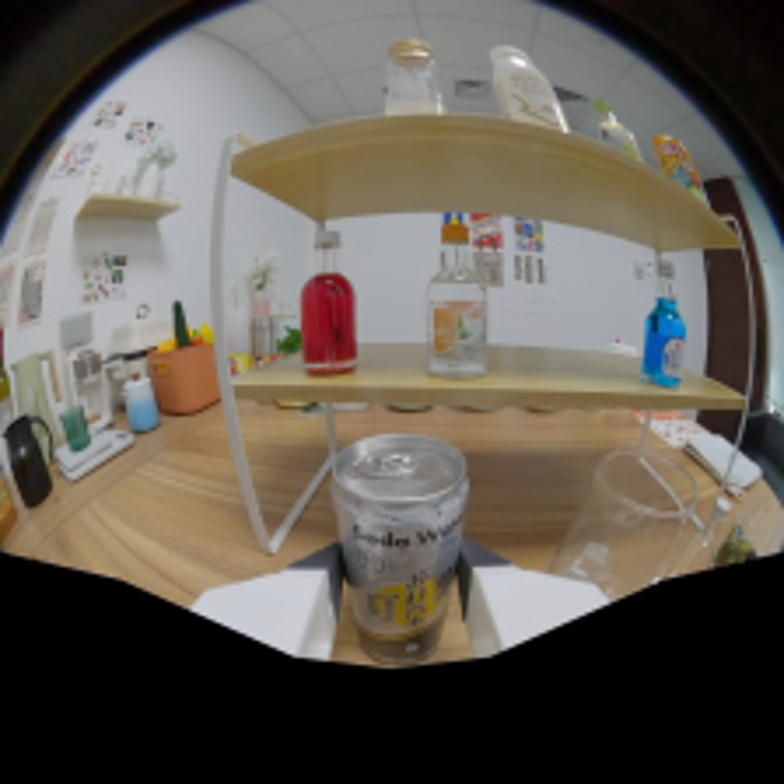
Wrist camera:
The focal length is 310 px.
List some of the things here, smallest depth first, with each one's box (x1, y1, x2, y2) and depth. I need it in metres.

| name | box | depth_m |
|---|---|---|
| clear glass bottle | [427, 214, 486, 378] | 0.170 |
| wooden two-tier shelf | [220, 116, 746, 410] | 0.179 |
| red liquid bottle | [301, 231, 357, 374] | 0.191 |
| light blue bottle | [122, 378, 161, 434] | 0.463 |
| orange storage box | [147, 346, 220, 413] | 0.548 |

